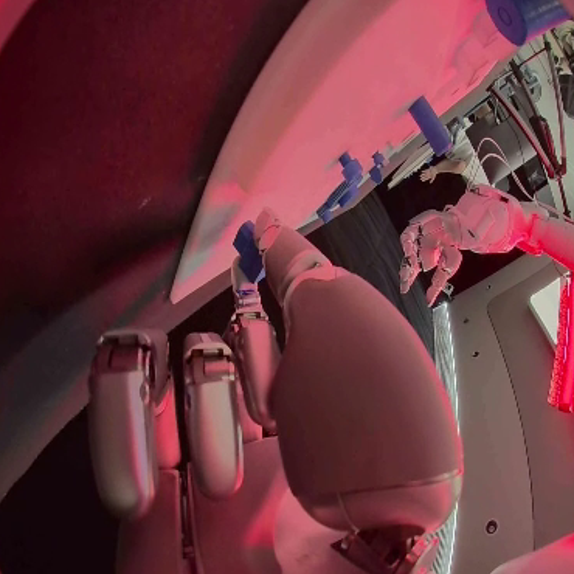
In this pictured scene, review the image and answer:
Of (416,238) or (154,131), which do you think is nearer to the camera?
(154,131)

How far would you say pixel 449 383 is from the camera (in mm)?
1560

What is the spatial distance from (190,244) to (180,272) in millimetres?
31

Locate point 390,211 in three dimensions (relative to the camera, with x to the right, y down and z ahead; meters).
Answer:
(1.260, -0.766, 2.354)

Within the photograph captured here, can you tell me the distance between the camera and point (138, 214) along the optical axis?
0.066 m

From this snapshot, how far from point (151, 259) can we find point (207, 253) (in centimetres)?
4.9

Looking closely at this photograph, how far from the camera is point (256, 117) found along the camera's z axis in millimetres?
63

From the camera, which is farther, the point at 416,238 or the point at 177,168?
the point at 416,238

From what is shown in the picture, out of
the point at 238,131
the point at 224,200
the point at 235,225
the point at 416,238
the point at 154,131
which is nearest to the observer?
the point at 154,131

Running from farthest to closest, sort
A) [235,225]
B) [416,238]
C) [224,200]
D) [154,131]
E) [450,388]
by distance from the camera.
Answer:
[450,388], [416,238], [235,225], [224,200], [154,131]

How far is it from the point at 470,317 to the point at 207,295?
2.739 meters

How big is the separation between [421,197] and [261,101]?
9.155 feet

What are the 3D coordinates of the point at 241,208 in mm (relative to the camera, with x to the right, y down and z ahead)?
(-27, -37, 121)

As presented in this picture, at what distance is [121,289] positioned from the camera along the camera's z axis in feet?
0.295

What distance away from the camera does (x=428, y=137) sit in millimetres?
113

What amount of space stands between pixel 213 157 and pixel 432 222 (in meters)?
0.398

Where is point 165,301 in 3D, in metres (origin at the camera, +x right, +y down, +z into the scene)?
(-0.103, 0.008, 0.161)

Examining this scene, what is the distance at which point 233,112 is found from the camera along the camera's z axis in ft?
0.208

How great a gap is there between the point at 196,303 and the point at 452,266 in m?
0.421

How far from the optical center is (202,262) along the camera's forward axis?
0.501 feet

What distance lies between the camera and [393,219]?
93.02 inches

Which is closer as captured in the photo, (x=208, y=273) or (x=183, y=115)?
(x=183, y=115)

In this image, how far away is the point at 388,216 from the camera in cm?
237.0
